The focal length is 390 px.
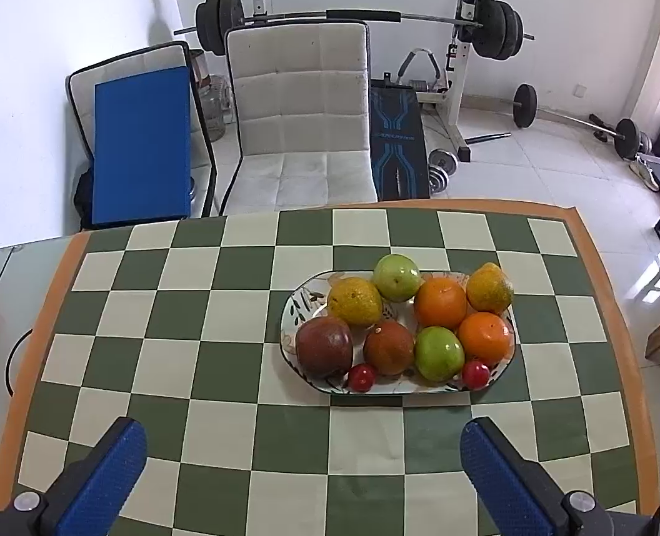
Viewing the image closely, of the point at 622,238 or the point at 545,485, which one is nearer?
the point at 545,485

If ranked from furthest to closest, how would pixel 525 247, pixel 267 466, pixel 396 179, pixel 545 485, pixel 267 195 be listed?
pixel 396 179, pixel 267 195, pixel 525 247, pixel 267 466, pixel 545 485

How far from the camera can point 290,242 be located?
1.778 ft

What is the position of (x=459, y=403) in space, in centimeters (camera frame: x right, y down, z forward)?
(14.8, 14.9, 39.7)

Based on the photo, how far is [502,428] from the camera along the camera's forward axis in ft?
1.234

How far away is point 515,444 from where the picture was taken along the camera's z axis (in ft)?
1.193

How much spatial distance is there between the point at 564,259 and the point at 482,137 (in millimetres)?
1729

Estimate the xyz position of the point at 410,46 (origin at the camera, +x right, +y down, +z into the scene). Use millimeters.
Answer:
(474, -1272, 1900)

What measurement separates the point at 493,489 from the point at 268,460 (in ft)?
1.078

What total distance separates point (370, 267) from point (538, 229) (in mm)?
300

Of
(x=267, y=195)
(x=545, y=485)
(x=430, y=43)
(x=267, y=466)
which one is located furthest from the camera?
(x=430, y=43)

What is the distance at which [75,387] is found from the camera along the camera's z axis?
403mm

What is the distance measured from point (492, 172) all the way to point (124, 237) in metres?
1.788

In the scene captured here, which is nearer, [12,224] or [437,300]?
[437,300]

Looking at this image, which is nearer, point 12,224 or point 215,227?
point 215,227

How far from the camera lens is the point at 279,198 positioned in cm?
104.6

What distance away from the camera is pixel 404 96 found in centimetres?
184.9

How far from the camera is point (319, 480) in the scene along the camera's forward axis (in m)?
0.348

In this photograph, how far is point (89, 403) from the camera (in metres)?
0.391

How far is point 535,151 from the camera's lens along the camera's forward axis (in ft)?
6.514

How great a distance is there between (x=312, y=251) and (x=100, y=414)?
356 millimetres

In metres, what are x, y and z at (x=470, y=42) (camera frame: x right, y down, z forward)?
(0.720, -1.152, 1.606)

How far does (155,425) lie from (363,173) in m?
0.910
